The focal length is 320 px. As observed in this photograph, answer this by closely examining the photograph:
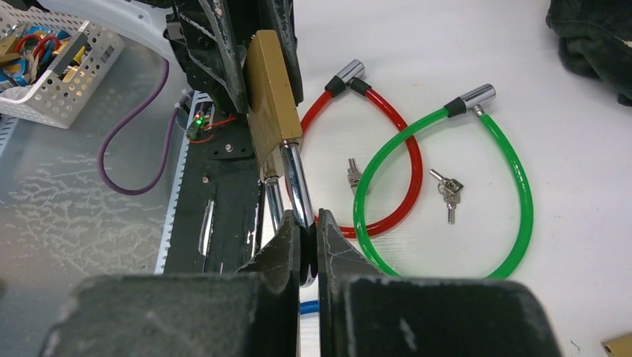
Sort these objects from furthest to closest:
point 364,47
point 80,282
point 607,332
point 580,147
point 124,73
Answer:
point 124,73, point 364,47, point 80,282, point 580,147, point 607,332

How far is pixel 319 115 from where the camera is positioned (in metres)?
0.449

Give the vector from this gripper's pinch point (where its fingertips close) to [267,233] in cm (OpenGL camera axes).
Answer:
(-5.4, -4.8, -24.0)

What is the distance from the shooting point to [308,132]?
0.441 meters

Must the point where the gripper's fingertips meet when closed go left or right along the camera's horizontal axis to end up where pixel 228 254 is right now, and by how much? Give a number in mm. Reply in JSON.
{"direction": "left", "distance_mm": 101}

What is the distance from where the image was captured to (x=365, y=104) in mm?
442

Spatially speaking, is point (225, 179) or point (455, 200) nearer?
point (455, 200)

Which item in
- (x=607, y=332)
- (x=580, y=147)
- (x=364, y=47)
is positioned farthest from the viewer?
(x=364, y=47)

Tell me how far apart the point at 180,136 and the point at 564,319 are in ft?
1.666

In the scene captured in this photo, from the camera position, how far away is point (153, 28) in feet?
1.152

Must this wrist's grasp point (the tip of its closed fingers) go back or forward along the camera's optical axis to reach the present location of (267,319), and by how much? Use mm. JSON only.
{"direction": "back", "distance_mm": 107}

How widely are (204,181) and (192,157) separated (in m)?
0.048

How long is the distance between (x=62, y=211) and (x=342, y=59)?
0.466m

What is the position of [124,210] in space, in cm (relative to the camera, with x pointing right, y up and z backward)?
(-26.1, -4.2, -43.9)

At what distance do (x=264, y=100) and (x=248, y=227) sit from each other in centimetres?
28.3

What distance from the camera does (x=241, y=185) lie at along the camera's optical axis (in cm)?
42.2

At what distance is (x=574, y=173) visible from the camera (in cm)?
35.1

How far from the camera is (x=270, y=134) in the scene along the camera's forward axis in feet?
0.454

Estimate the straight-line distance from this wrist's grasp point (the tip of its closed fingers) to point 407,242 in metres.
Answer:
0.235

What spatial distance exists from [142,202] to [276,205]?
340 mm

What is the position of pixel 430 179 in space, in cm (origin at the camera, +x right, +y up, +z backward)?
(13.7, 0.0, -38.0)

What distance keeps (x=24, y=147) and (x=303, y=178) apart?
62.8 centimetres

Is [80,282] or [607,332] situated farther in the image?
[80,282]

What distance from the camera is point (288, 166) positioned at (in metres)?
0.129

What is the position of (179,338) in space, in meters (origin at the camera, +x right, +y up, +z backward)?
(-0.013, -0.015, -0.031)

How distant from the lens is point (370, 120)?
430mm

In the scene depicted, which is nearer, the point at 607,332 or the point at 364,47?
the point at 607,332
